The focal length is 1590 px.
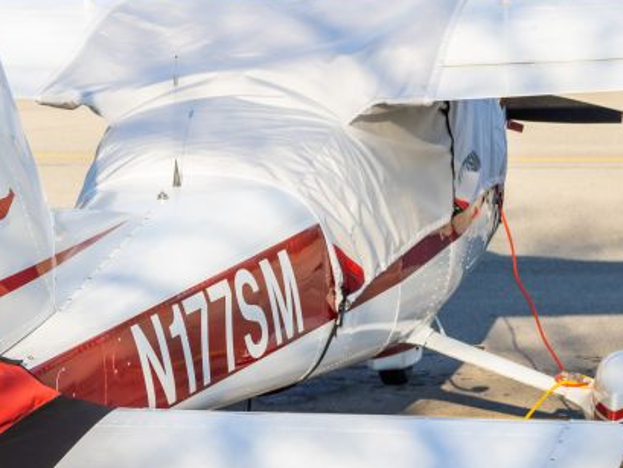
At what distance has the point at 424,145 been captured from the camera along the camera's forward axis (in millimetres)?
9237

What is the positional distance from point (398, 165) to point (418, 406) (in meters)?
2.16

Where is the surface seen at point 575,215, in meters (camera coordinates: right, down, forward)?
(2.55, -0.18, 15.39)

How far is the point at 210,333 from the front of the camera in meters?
7.05

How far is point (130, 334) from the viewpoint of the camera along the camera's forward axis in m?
6.58

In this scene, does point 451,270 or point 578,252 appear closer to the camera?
point 451,270

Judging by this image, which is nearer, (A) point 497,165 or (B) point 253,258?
(B) point 253,258

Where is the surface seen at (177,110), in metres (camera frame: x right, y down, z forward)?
(-0.73, -0.67, 8.58)

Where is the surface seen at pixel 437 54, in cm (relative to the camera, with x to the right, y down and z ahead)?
(72, -102, 905)

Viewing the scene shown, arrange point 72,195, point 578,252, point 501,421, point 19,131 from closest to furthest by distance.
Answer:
1. point 501,421
2. point 19,131
3. point 578,252
4. point 72,195

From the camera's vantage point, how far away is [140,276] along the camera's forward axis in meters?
6.85

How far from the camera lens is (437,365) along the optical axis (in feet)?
36.7

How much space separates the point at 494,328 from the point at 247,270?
500 cm

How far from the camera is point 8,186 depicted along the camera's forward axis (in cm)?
620

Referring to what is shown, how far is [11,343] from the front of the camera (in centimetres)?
607

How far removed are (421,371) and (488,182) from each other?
5.25ft

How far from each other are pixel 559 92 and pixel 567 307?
3784 mm

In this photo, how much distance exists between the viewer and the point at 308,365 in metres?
8.01

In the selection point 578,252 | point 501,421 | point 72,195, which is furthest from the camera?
point 72,195

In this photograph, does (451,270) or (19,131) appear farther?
(451,270)

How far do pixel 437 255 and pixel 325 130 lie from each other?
1225 mm

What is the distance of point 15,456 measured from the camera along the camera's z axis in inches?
217

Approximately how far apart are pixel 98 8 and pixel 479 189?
2.66 metres
